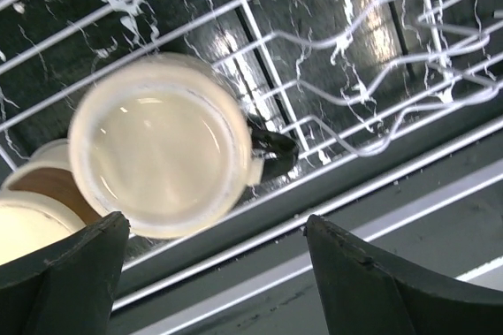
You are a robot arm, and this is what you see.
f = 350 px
how far is the hand from the dish rack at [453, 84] at the finger tips
23.0 cm.
